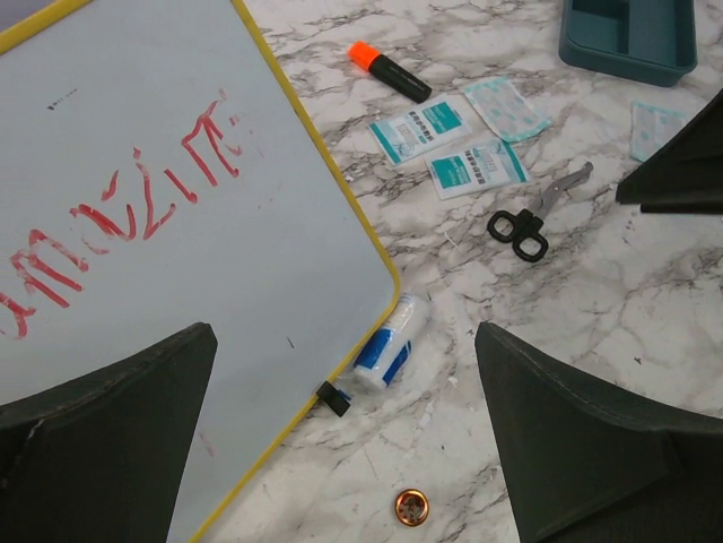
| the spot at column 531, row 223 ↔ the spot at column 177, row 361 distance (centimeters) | 39 |
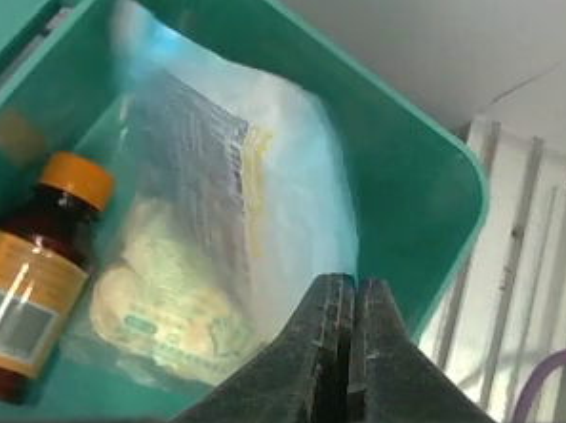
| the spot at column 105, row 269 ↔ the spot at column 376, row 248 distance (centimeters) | 12 |
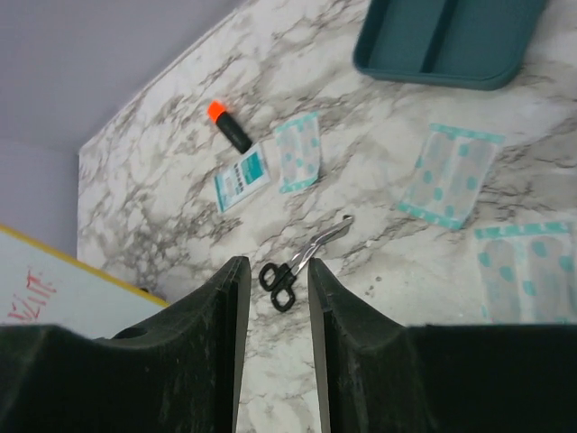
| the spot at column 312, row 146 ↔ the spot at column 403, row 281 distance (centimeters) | 19 |
